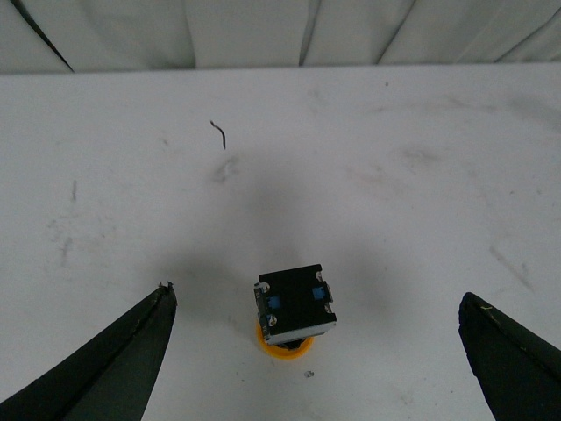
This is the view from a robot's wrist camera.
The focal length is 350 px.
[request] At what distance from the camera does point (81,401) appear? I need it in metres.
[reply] 0.06
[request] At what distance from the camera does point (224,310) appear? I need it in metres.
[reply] 0.24
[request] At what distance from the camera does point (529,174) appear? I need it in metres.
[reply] 0.32
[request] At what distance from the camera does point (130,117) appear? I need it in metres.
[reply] 0.32
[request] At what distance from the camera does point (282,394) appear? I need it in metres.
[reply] 0.21
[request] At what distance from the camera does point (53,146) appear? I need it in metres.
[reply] 0.29
